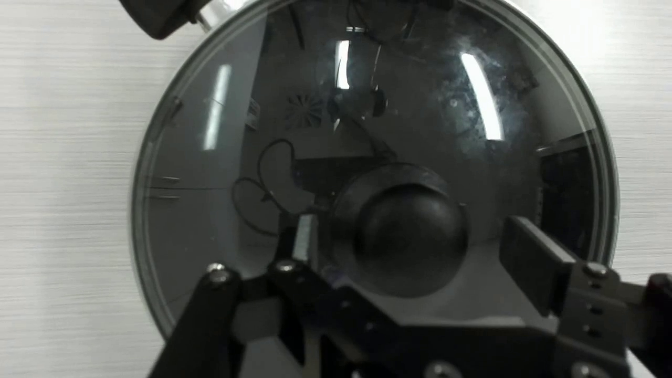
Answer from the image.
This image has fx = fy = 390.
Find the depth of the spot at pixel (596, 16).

31.4 centimeters

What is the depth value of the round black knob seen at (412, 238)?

15.7 centimeters

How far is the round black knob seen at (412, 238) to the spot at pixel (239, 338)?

7.9 centimeters

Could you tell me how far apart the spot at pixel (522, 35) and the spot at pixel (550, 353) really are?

16.3 centimeters

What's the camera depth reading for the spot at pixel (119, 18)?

27.9 centimeters

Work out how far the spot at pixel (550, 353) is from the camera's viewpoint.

8.5 centimeters

